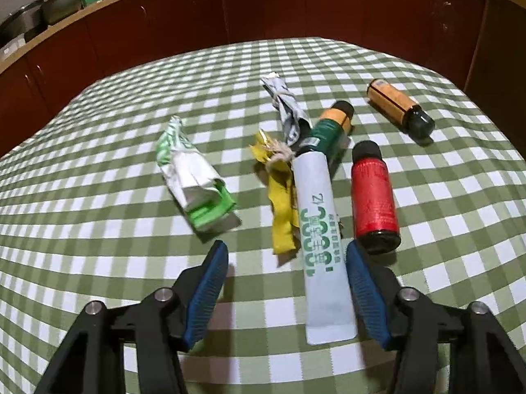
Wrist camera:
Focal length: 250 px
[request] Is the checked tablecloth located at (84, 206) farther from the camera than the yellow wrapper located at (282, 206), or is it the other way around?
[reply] checked tablecloth
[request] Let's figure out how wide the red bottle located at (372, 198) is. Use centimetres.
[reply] 2
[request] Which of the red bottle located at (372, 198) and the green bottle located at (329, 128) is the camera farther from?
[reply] green bottle
